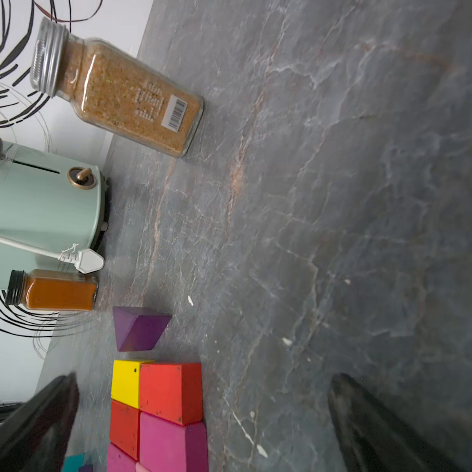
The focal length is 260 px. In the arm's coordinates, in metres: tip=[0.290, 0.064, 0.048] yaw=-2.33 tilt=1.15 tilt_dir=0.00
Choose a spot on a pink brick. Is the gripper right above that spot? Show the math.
Pink brick: pixel (172, 445)
Where the gripper would land: (286, 372)
Gap right in the picture ≈ -0.071 m
Gap up in the picture ≈ -0.046 m
Picture right, in the arm's axes = (cos(yaw), sin(yaw)) = (cos(-2.33), sin(-2.33)) = (-0.688, -0.725)
Picture up, in the arm's axes = (-sin(yaw), cos(yaw)) = (0.725, -0.688)
Move = gap right × picture right + gap up × picture up = -0.071 × (-0.688, -0.725) + (-0.046) × (0.725, -0.688) = (0.015, 0.083) m
Target = tip + move = (0.290, 0.064) + (0.015, 0.083) = (0.305, 0.147) m
Distance to move = √(0.015² + 0.083²) = 0.084 m
Lined up (within 0.02 m)? 0.084 ≥ 0.02, so no
